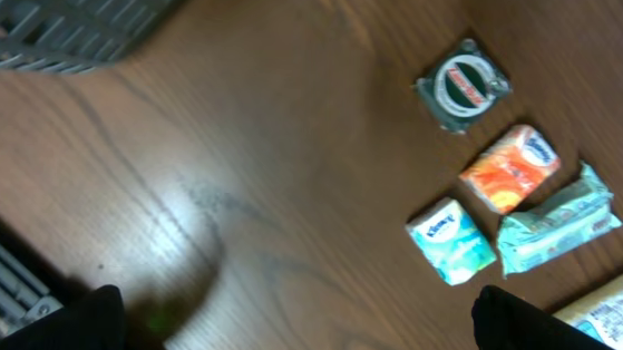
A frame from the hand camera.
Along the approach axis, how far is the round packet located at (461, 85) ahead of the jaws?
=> Approx. 10.2 inches.
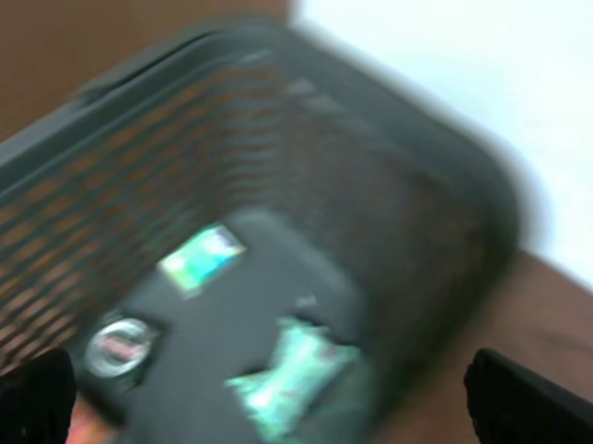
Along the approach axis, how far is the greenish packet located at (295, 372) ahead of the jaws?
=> Approx. 9.5 inches.
